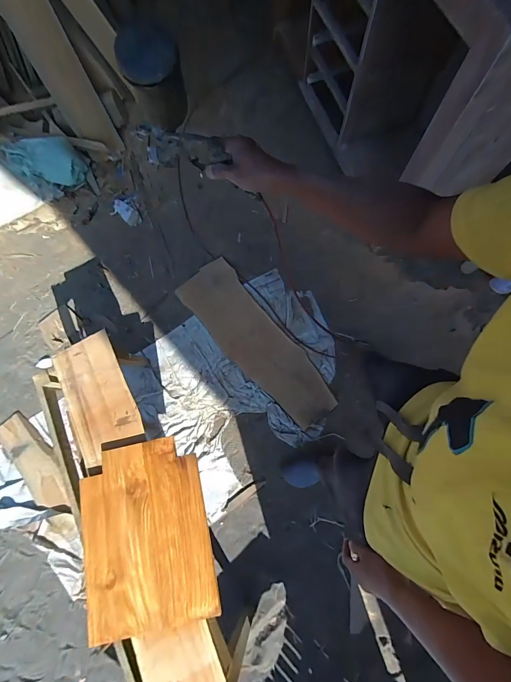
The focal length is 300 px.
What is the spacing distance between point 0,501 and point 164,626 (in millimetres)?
998

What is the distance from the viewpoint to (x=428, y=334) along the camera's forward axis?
140.4 centimetres

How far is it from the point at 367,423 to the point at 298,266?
0.81 meters

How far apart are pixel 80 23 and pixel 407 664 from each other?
3327 millimetres

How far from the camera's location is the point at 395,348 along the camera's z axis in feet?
4.71

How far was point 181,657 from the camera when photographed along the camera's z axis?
81.2 centimetres

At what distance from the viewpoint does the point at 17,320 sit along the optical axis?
1.56m

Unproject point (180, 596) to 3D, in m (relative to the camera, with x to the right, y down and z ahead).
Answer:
(-0.206, 0.699, 0.829)

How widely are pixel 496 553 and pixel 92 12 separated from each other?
2.55m

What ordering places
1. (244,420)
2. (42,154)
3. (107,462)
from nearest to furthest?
(107,462) < (244,420) < (42,154)

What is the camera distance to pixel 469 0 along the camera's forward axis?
0.95m

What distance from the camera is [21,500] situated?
1.32m

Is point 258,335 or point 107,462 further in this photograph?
point 258,335

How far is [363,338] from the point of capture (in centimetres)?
146.4

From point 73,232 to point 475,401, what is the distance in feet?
6.46

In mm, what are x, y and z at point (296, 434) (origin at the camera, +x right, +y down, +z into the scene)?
(183, 416, 1343)

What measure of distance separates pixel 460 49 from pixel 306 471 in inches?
66.81

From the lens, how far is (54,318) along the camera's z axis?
1537 millimetres

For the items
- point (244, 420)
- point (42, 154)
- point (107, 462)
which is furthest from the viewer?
point (42, 154)

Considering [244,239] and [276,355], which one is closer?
[276,355]

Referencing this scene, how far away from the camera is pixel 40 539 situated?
126.0cm

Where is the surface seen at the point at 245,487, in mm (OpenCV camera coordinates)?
(-45, 625, 1298)

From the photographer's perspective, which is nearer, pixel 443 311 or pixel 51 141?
pixel 443 311
